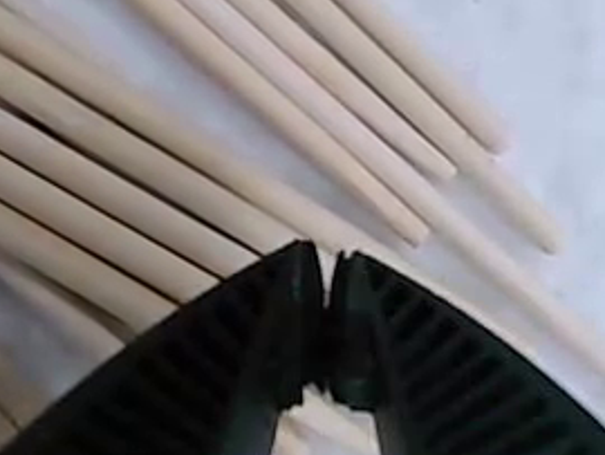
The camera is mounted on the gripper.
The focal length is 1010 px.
Please tell me the depth of point (509, 270) as seen from the camera.
(a) 0.086 m
(b) 0.170 m
(c) 0.335 m
b
Work out how far point (509, 270) is from point (534, 7).
(a) 0.053 m
(b) 0.033 m
a
If you stretched a string from point (23, 57) straight to point (178, 231), how long would it be?
(a) 0.036 m
(b) 0.021 m
a
Please tell me the depth of point (28, 294) as seen from the camera.
(a) 0.083 m
(b) 0.044 m
(c) 0.290 m
(d) 0.155 m
d
Check whether the distance from the camera to point (23, 57) is below 0.1 m.
(a) No
(b) Yes
a
Give me the depth of point (301, 144).
(a) 0.166 m
(b) 0.249 m
(c) 0.372 m
a
Compute the depth of point (178, 231) in camera coordinates.
(a) 0.023 m
(b) 0.084 m
(c) 0.044 m
(d) 0.159 m
d
Length of the straight line joining point (28, 294) and point (334, 108)?
(a) 0.056 m
(b) 0.103 m
a
